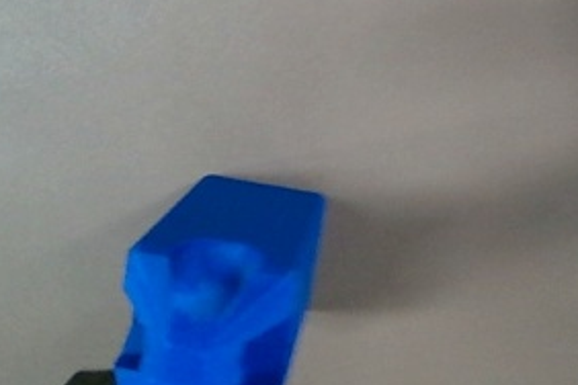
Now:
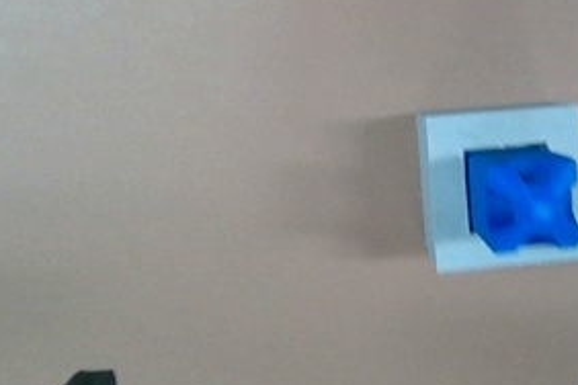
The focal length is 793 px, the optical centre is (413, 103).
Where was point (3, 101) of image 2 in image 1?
[3, 165]
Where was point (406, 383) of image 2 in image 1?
out of view
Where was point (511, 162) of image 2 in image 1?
out of view
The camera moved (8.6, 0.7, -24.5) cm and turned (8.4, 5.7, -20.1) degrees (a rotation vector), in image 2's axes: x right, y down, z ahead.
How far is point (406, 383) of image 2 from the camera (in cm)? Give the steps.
In image 1: out of view, so can't triangulate
Depth by eye ~ 53.6 cm
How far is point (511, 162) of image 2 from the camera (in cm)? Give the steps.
In image 1: out of view, so can't triangulate
Depth by eye ~ 41.7 cm
